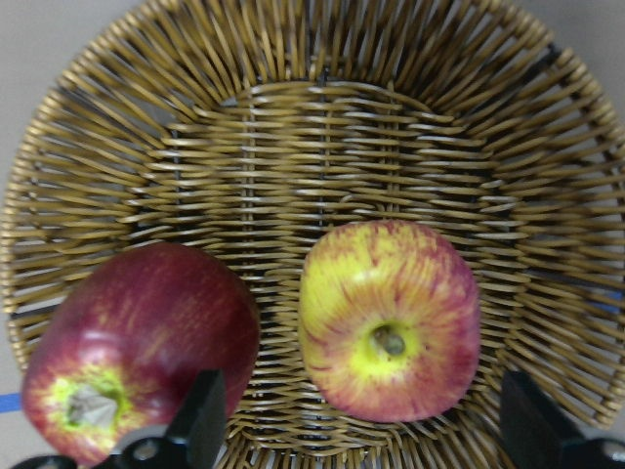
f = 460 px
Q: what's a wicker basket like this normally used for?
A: it's normally used for holding or carrying things like fruit or bread.
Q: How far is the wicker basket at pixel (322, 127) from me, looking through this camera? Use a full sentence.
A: The distance from the camera to the wicker basket at pixel (322, 127) is 8 in.
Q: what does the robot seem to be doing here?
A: picking or placing fruit at a basket
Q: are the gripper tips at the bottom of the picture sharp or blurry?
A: they look a bit blurry compared with the woven surface behind them.
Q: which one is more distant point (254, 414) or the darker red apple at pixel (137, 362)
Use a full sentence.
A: In terms of distance to the camera, between point (254, 414) and the darker red apple at pixel (137, 362) the larger belongs to point (254, 414).
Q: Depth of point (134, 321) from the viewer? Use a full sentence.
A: The picture puts point (134, 321) at a depth of 6 in.
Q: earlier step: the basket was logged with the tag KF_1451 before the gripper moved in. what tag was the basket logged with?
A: KF_1451
